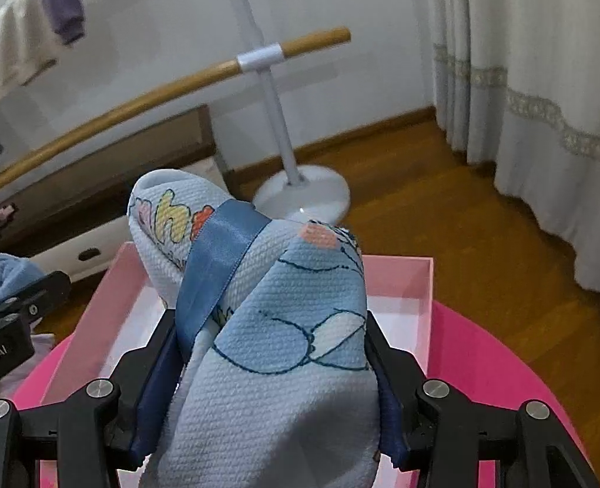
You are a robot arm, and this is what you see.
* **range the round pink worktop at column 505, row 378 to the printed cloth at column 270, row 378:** 22.4 cm
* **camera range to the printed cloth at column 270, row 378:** 8.3 cm
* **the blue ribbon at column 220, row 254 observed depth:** 10.4 cm
